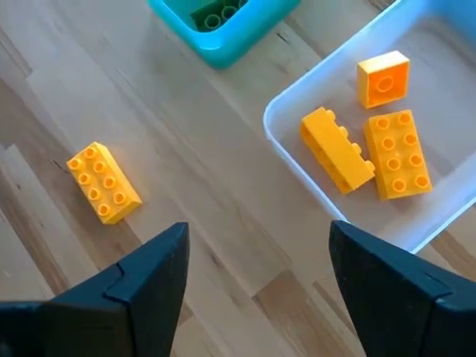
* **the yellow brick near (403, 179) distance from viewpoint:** 23.3 centimeters.
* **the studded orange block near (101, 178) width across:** 3.4 centimeters.
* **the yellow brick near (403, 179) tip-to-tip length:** 6.3 centimeters.
